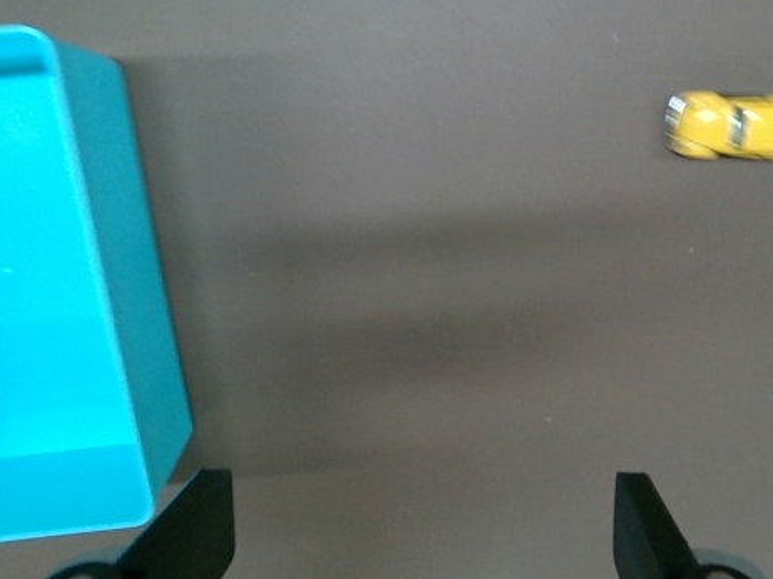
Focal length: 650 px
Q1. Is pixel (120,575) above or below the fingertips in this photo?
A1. below

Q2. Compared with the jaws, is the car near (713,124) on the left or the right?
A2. right

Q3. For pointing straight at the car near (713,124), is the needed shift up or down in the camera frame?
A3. up

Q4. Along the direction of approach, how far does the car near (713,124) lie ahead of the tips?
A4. about 12.1 inches

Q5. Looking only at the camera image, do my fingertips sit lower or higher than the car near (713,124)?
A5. lower

